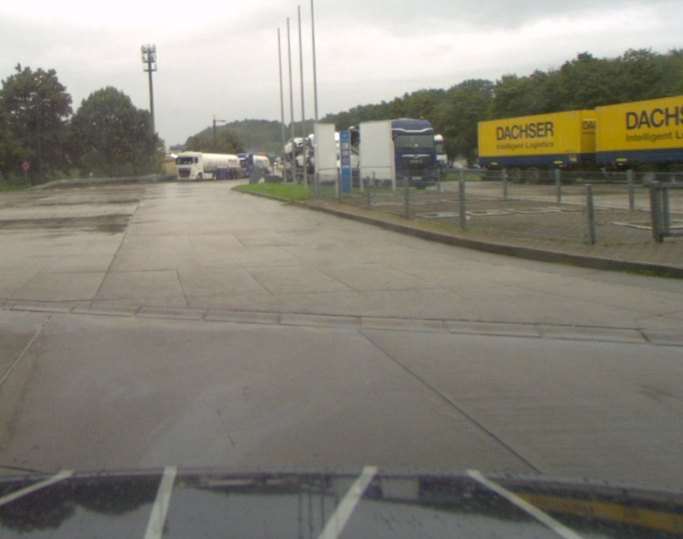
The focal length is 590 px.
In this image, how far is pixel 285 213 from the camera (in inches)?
770

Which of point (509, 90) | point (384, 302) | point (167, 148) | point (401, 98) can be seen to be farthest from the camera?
point (401, 98)

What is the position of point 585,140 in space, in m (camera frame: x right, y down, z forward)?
(11.74, -6.84, 34.28)

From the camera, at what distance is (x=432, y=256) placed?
36.6 ft

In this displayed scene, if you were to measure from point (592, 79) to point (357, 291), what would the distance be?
53.8 meters

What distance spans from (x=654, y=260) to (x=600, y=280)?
3.41ft

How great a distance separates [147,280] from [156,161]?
5989 centimetres

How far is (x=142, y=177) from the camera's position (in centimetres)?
6158

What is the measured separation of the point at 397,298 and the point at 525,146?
32392 mm

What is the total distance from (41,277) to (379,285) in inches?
195

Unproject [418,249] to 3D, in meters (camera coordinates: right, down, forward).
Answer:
(1.25, -0.41, 11.96)

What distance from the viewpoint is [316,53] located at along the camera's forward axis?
93.6ft

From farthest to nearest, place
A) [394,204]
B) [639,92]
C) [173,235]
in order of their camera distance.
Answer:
[639,92], [394,204], [173,235]

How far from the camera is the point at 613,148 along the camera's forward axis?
32.8 m

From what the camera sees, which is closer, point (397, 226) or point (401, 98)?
point (397, 226)

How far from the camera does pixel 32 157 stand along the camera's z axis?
1919 inches

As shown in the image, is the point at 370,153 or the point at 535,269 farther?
the point at 370,153

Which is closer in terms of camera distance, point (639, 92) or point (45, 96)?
point (45, 96)

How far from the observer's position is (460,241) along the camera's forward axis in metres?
11.9

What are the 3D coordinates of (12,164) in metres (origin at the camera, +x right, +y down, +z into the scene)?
(-30.63, -9.25, 49.08)

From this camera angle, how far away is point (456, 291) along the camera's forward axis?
27.2 feet

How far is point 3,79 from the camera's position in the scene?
174ft

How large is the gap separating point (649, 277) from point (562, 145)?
2858 cm
